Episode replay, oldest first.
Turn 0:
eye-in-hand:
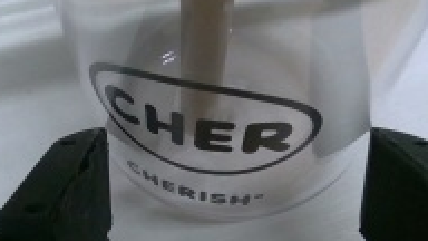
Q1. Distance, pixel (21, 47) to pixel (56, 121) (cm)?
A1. approx. 3.3 cm

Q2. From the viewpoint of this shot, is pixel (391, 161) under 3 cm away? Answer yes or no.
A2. no

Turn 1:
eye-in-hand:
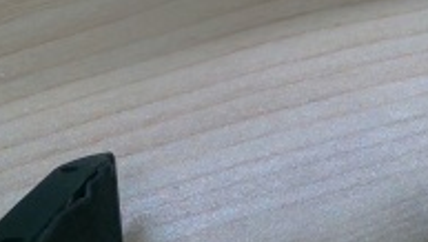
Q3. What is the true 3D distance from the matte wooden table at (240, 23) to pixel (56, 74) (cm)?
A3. approx. 5.2 cm

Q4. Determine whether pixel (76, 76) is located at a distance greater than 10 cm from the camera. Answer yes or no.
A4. yes

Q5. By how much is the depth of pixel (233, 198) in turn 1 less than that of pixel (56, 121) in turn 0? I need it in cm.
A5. 3.0 cm

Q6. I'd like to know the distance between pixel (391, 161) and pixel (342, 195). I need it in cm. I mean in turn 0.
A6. approx. 3.5 cm

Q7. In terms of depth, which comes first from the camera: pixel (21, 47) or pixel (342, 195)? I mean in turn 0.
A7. pixel (342, 195)

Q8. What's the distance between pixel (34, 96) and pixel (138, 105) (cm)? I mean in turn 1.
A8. approx. 2.7 cm

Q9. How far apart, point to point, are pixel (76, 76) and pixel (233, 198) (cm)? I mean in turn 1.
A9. approx. 5.4 cm

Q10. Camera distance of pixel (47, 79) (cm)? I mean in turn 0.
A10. approx. 14.7 cm

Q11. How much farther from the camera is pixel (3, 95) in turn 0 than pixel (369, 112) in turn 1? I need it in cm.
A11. 2.4 cm

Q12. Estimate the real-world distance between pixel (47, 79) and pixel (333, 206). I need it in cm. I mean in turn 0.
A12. approx. 9.1 cm

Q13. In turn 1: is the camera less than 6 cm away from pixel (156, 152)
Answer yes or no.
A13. no

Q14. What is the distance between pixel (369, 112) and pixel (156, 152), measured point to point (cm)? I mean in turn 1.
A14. approx. 5.4 cm

